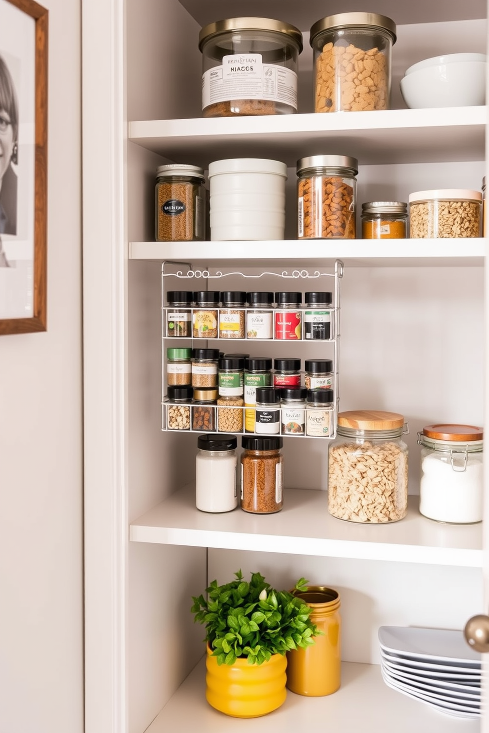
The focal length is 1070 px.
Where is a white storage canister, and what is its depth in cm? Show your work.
Location: (451, 473)
Opposite edges: (449, 424), (454, 523)
Size in the image = sqrt((454 - 449)^2 + (523 - 424)^2) = 99 px
Actual size: about 14.6 cm
Depth = focal length * actual size / size in the image = 1070 * 14.6 / 99 = 157.8 cm
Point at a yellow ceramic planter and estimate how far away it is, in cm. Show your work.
Location: (245, 686)
Opposite edges: (206, 686), (284, 685)
Size in the image = sqrt((284 - 206)^2 + (686 - 685)^2) = 78 px
Actual size: about 11.9 cm
Depth = focal length * actual size / size in the image = 1070 * 11.9 / 78 = 163.2 cm
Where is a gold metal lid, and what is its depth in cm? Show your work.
Location: (250, 27)
Opposite edges: (202, 28), (300, 31)
Size in the image = sqrt((300 - 202)^2 + (31 - 28)^2) = 98 px
Actual size: about 13.8 cm
Depth = focal length * actual size / size in the image = 1070 * 13.8 / 98 = 150.7 cm
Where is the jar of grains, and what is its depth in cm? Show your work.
Location: (368, 468)
Opposite edges: (367, 522), (370, 411)
Size in the image = sqrt((370 - 367)^2 + (522 - 411)^2) = 111 px
Actual size: about 16.4 cm
Depth = focal length * actual size / size in the image = 1070 * 16.4 / 111 = 158.1 cm
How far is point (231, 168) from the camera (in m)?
1.517
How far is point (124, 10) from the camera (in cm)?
146.5
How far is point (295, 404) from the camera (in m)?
1.551
